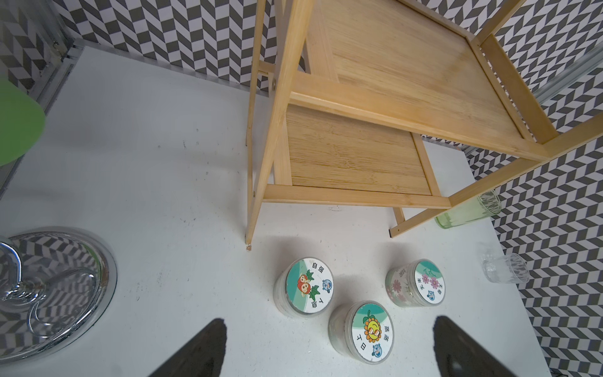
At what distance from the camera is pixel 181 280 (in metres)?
0.33

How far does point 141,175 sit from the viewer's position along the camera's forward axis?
36.6 cm

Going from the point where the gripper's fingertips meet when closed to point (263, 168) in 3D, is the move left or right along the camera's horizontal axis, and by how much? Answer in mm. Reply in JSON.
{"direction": "left", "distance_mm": 53}

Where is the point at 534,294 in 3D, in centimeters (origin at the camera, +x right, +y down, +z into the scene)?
(64.7, 25.8, 63.6)

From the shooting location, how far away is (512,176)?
0.30 meters

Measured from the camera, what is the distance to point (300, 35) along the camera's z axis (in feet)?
0.37

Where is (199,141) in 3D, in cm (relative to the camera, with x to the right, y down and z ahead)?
(-24.8, -11.7, 43.1)

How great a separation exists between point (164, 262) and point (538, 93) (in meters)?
1.07

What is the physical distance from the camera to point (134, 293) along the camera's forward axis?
0.30 m

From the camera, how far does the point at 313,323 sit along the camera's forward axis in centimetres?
37.7

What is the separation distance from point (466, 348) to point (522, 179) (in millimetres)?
898

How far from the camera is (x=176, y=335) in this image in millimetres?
303

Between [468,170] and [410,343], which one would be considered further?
[468,170]

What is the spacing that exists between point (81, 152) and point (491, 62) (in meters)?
0.67

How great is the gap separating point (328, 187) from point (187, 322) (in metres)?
0.28

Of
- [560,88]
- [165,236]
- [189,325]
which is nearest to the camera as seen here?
[189,325]

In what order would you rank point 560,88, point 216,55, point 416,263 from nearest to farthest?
point 416,263, point 216,55, point 560,88

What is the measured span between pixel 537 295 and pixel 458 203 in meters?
0.54

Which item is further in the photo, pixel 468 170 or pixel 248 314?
pixel 468 170

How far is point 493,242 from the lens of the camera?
0.68 metres

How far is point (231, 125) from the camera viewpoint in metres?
0.48

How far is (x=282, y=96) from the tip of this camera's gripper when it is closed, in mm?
126

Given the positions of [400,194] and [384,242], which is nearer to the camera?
[400,194]

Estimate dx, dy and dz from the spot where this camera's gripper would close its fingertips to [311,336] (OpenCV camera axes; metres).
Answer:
(-0.017, 0.167, 0.274)

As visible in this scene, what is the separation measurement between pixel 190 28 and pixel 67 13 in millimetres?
208

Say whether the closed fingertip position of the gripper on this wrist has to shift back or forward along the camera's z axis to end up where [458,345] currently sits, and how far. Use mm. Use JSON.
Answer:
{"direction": "back", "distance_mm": 21}

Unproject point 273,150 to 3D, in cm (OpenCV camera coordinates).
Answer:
(-3.9, -4.1, 17.8)
